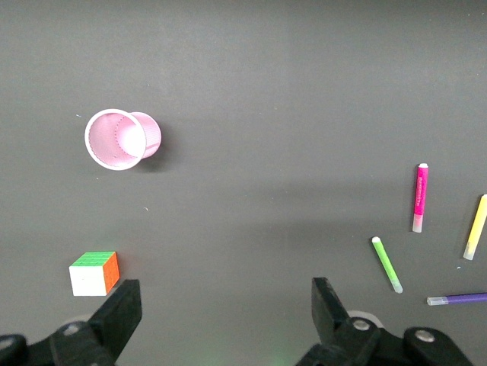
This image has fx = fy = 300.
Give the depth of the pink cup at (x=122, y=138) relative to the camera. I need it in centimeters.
51 centimeters
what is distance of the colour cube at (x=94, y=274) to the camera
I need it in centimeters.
53 centimeters
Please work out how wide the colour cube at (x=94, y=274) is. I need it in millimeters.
87 millimeters
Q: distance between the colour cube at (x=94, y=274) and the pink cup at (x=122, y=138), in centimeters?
25 centimeters
